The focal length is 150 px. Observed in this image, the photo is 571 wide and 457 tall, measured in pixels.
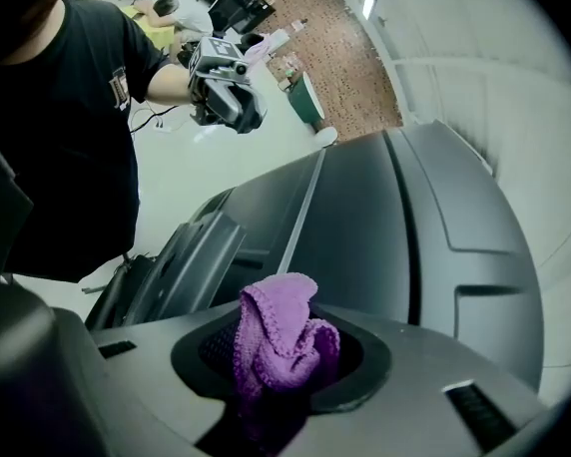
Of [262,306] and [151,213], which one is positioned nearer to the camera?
[262,306]

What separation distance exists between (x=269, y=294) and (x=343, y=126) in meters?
5.250

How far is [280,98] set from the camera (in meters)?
3.012

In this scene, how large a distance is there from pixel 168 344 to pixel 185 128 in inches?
74.29

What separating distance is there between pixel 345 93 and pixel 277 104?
2.030 meters

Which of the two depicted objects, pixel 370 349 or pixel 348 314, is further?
pixel 348 314

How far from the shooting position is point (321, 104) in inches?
141.42

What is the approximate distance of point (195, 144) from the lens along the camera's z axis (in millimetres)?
1333

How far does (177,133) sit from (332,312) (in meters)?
1.826

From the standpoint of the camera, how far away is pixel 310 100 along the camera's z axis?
3.191m

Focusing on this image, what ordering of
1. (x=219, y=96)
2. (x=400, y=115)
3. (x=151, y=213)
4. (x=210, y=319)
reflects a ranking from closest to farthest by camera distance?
1. (x=210, y=319)
2. (x=219, y=96)
3. (x=151, y=213)
4. (x=400, y=115)

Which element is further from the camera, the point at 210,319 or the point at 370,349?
the point at 210,319

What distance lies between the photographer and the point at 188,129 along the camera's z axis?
4.103 feet

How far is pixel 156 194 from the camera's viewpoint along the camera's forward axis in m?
1.009

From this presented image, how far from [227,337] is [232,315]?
1.3cm

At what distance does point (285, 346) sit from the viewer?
0.226 ft

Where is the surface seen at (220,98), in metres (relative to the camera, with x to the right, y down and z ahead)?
(-0.092, -0.185, 0.164)

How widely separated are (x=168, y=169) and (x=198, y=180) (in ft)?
1.046

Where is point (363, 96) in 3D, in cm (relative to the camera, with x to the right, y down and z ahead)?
(210.5, -351.1, 298.3)

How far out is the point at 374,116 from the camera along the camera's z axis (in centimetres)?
329.5

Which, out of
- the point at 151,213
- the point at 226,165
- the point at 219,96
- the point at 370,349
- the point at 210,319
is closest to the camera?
the point at 370,349

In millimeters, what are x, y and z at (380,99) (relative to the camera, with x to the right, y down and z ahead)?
(2534, -3397, 2857)

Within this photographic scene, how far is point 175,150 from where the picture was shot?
1149 millimetres
